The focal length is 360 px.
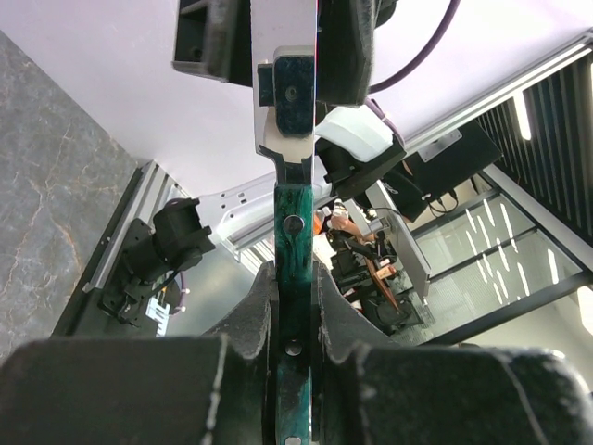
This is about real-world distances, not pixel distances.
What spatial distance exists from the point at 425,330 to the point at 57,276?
4.242 m

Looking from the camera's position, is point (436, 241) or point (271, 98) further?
point (436, 241)

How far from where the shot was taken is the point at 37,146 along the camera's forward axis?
1.711 feet

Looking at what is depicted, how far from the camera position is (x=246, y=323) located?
0.086m

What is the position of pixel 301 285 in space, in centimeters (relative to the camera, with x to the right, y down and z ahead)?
(0.0, 1.9, 11.2)

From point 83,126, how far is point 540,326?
14.183ft

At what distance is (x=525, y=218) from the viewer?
14.072 ft

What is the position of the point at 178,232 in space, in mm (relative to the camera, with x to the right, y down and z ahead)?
(-173, 12, 508)

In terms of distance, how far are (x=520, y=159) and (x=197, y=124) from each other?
13.782ft

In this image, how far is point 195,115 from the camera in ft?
2.443

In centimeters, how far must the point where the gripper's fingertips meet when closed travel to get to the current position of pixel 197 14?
11.8

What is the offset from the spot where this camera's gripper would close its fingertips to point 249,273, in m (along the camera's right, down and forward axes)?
(-0.133, 0.111, 0.787)

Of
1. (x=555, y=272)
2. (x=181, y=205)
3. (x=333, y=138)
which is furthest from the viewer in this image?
(x=555, y=272)

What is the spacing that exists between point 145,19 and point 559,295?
172.26 inches

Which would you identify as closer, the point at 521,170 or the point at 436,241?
the point at 521,170

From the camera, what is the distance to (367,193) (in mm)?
1094

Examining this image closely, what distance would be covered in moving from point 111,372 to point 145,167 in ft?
2.630

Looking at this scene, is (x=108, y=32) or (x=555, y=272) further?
(x=555, y=272)

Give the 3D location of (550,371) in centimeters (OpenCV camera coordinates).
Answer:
(2.3, 1.3, 3.3)

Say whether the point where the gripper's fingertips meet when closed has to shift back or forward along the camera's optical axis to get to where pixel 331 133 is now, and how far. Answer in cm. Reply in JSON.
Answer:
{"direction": "forward", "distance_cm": 26.9}

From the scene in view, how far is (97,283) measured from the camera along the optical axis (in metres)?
0.491

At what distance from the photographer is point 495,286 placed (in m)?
4.102

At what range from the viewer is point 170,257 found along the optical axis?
51.4 centimetres

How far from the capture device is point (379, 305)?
3.960 meters

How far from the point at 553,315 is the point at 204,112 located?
4195mm

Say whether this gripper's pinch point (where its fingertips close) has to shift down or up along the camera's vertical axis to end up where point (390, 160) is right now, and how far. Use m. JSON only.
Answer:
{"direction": "up", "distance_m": 0.107}

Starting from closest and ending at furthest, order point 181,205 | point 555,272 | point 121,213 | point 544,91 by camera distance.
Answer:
point 181,205 < point 121,213 < point 544,91 < point 555,272
